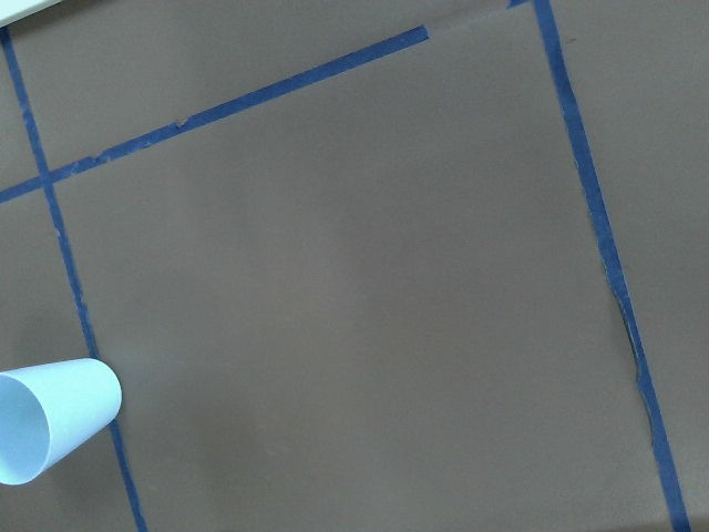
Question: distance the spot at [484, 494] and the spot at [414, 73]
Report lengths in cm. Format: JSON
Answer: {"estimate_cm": 29}

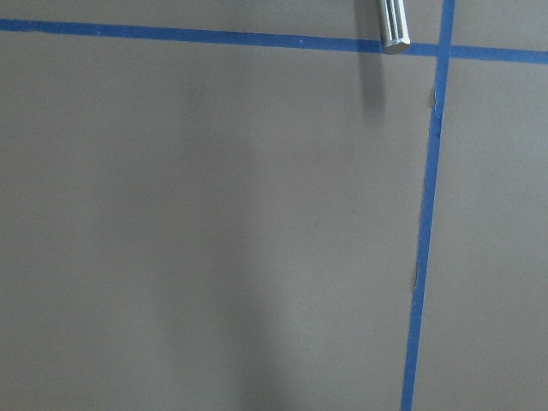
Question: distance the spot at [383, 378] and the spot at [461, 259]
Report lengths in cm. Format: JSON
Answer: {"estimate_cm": 13}

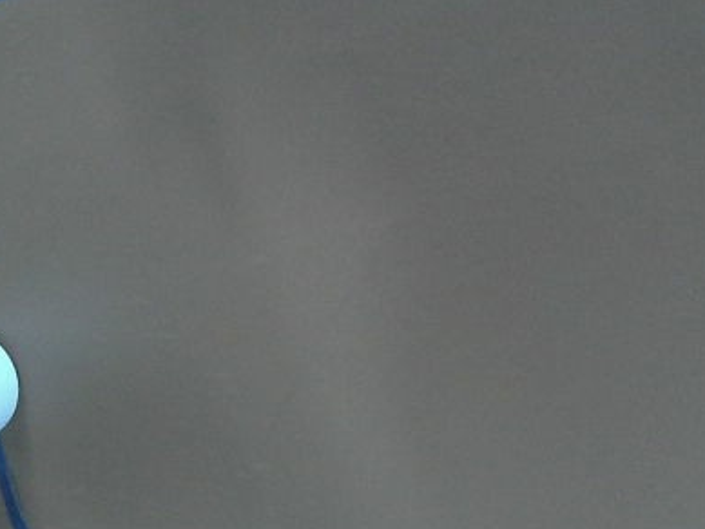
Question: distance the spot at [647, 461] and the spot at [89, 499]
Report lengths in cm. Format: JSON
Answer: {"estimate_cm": 27}

